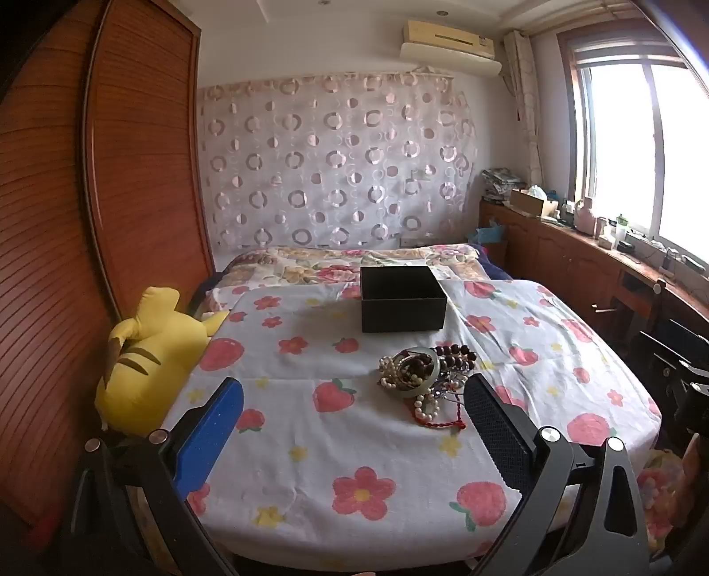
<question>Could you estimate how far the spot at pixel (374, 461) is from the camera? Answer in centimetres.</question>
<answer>22.8 cm</answer>
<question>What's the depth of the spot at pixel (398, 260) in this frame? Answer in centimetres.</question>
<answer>144.8 cm</answer>
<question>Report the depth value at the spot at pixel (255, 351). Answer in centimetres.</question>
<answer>38.2 cm</answer>
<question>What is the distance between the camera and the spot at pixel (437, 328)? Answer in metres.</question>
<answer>0.412 m</answer>
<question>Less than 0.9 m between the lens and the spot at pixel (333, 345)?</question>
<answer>yes</answer>
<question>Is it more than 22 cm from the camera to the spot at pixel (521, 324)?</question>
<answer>yes</answer>
